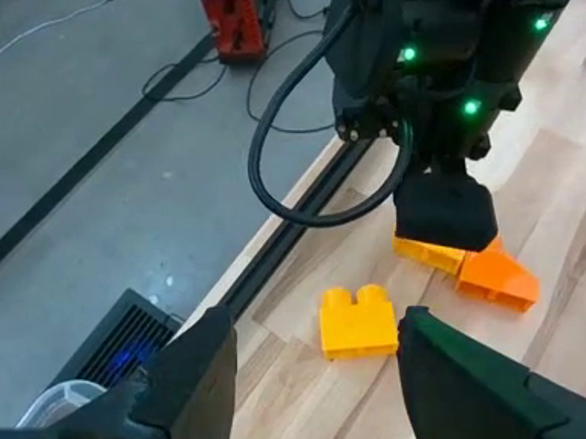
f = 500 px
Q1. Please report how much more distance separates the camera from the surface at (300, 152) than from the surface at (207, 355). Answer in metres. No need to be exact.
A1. 1.53 m

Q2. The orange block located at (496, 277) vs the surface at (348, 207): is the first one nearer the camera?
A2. Yep

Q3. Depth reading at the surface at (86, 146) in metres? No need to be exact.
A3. 1.75 m

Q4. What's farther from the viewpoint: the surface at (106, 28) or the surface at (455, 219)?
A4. The surface at (106, 28)

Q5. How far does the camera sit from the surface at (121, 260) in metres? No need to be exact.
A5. 1.50 m

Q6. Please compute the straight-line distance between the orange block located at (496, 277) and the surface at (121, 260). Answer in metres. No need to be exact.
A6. 1.28 m

